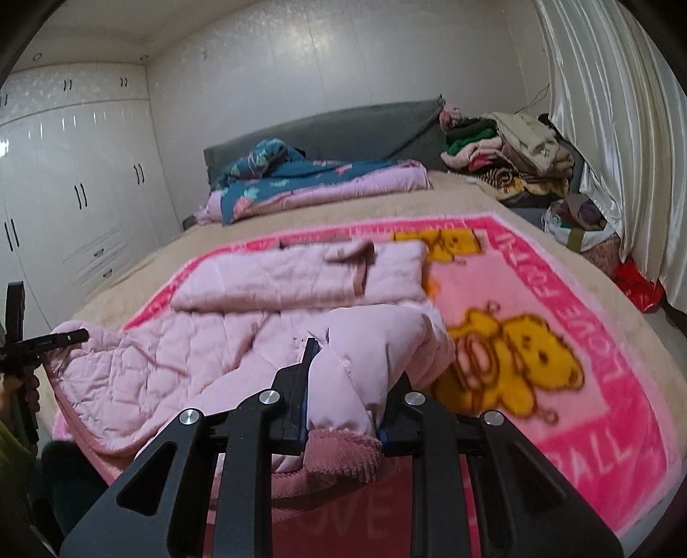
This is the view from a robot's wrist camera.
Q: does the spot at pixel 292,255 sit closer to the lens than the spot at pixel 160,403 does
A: No.
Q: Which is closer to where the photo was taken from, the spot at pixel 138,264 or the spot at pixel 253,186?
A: spot at pixel 138,264
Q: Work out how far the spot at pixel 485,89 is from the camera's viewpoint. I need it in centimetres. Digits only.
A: 162.0
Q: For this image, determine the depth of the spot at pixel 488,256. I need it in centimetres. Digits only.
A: 50.2
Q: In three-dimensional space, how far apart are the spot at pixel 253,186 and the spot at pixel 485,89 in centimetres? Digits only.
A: 214.7
